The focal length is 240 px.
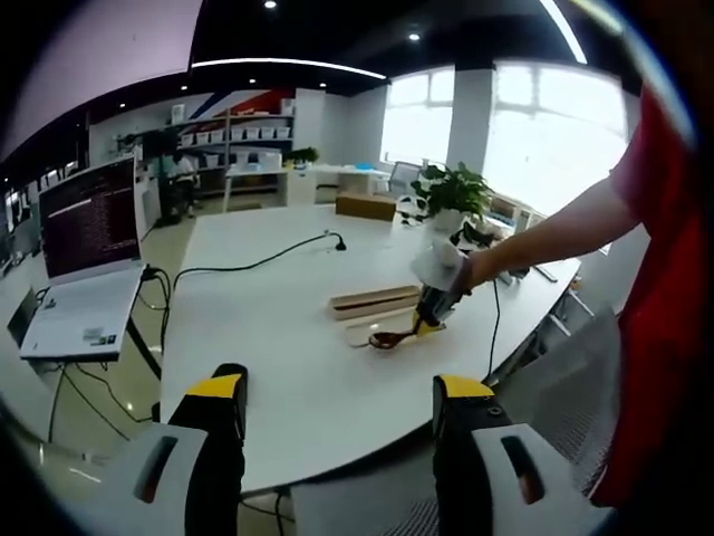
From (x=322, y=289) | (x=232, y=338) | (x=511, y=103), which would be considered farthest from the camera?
(x=511, y=103)

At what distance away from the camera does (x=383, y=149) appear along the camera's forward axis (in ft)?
14.493

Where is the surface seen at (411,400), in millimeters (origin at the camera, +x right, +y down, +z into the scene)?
(102, 214, 337)

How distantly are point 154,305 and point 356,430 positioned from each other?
2187 millimetres

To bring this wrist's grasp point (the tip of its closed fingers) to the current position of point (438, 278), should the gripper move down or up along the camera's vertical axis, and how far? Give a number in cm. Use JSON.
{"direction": "up", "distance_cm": 3.7}

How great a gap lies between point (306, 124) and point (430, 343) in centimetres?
614.3

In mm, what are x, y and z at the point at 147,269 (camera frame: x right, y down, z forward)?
(-429, -1, 368)

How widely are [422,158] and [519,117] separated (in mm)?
1920

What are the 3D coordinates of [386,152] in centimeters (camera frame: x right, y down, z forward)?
(76.5, -238.7, 433.5)

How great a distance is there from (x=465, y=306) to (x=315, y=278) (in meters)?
0.421

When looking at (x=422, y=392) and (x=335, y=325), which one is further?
(x=335, y=325)

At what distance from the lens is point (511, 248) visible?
1.065 feet

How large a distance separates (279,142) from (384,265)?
563.8 cm

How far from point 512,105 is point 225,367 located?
134.33 inches

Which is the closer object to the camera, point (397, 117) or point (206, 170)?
point (397, 117)

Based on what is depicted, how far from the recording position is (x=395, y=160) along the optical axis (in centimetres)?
416.1

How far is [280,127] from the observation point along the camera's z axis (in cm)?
488.8

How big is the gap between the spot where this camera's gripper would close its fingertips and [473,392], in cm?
7.1

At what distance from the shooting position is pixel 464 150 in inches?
102.94

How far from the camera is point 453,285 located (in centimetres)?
35.0

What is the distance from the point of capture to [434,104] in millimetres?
2982

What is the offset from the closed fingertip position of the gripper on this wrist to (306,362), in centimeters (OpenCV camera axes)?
(-7.3, 11.3, 26.9)

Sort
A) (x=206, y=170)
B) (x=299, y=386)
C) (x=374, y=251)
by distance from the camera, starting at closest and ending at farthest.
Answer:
1. (x=299, y=386)
2. (x=374, y=251)
3. (x=206, y=170)

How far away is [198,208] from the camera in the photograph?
4.005 metres

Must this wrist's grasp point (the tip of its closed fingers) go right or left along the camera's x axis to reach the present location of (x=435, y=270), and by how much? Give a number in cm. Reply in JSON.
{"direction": "right", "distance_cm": 13.5}

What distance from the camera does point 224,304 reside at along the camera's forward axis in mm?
499

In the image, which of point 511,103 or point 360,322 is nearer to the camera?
point 360,322
